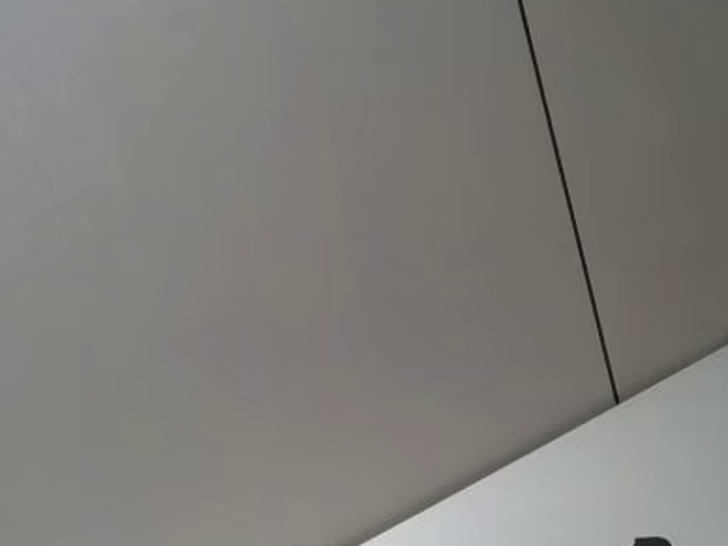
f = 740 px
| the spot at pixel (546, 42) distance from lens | 59.7 centimetres |
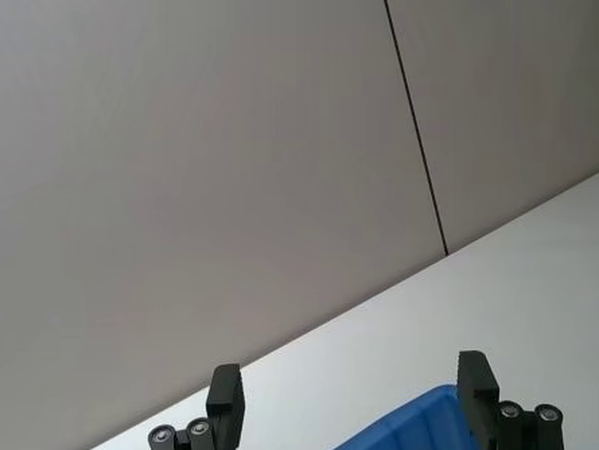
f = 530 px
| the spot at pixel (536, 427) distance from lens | 15.1 centimetres |
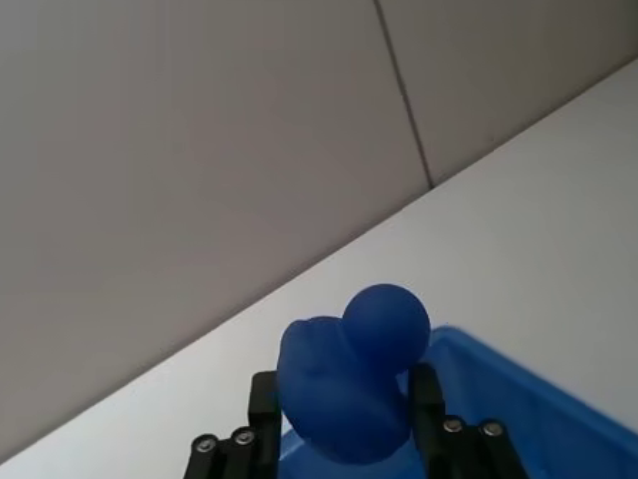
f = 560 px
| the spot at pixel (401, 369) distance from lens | 17.1 centimetres |
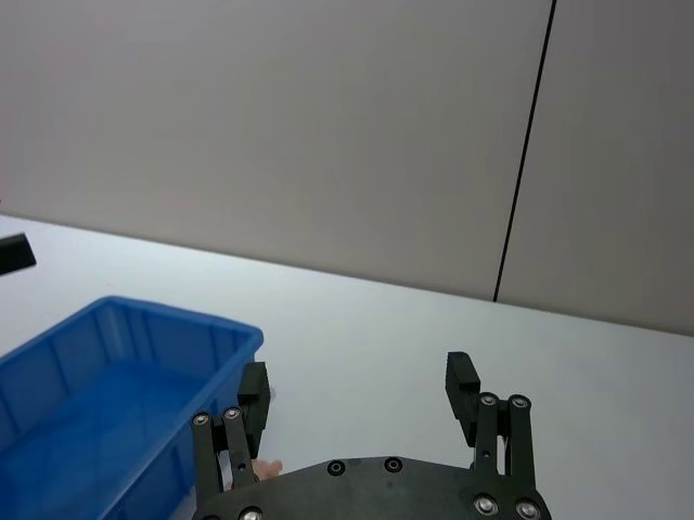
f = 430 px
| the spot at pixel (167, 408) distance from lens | 38.0 centimetres |
